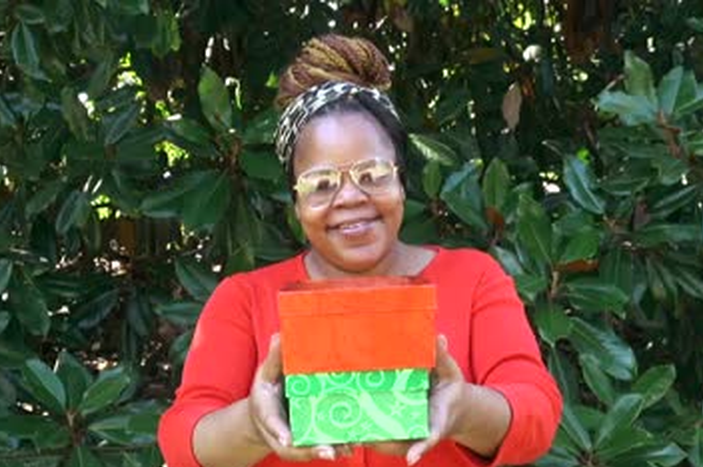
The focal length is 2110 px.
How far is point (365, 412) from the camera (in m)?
2.354
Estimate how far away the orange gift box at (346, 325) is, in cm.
235.1
